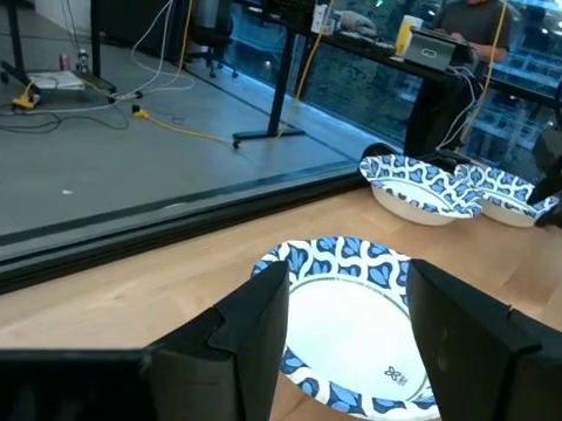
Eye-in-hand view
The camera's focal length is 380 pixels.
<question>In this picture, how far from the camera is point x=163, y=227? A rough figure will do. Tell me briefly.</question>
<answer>I'd say 365 millimetres.</answer>
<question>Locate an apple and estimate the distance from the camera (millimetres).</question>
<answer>I can't see the apple here.</answer>
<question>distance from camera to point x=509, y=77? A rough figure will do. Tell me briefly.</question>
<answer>Depth: 2727 millimetres.</answer>
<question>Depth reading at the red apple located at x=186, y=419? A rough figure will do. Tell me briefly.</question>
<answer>I don't see the red apple anywhere in the frame.</answer>
